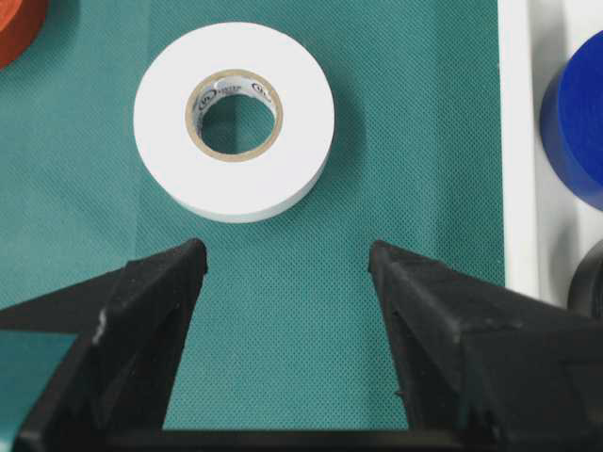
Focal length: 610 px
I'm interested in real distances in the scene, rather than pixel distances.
Query: Distance of point (414, 98) relative to point (48, 355)?
Result: 20.1 centimeters
Query: camera distance: point (414, 98) less than point (513, 328)? (yes/no)
Result: no
Query: Any idea how far point (259, 192) is from point (79, 234)?
Result: 7.6 centimeters
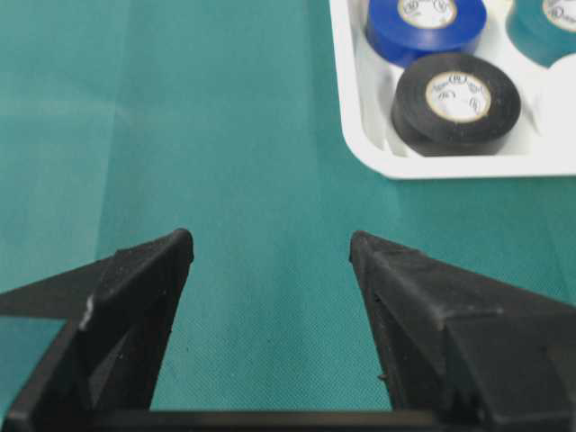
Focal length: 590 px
Query: Distance of point (100, 370) relative to point (109, 321)?
Result: 2.7 centimeters
Query: camera distance: point (100, 370) less than point (244, 132)? (yes/no)
Result: yes
Query: Any idea how far point (244, 132) is from point (324, 180)?
Result: 5.7 centimeters
